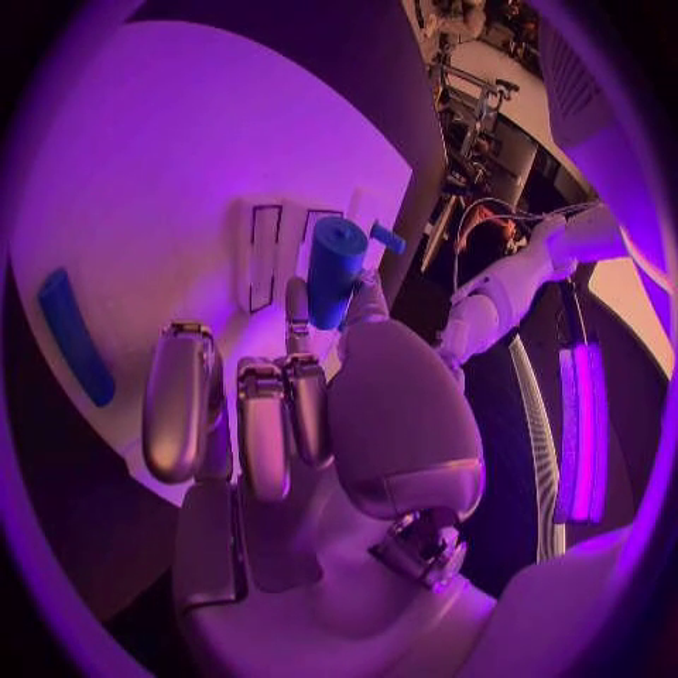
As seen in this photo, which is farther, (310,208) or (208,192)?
(310,208)

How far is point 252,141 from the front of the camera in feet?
0.224

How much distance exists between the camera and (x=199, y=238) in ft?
0.241

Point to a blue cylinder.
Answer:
[338, 270]

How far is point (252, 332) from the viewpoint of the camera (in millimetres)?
140

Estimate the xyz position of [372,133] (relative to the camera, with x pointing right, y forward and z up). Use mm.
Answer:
(34, 130, 146)

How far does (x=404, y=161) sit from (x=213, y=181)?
24.8 centimetres

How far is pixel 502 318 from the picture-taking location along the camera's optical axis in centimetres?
27.1

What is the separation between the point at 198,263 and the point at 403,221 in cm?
35.7

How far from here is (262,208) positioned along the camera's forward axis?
8.3cm

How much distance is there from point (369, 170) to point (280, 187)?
0.355 feet

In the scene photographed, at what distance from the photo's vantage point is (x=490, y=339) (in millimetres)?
276

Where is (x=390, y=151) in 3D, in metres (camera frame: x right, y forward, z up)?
(0.063, 0.167, 0.166)

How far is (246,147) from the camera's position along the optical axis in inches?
2.68

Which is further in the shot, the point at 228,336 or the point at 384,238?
the point at 384,238

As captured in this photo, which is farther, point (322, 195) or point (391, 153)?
point (391, 153)

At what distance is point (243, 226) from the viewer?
87mm

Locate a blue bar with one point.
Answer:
[75, 338]

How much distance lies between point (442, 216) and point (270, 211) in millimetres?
1782
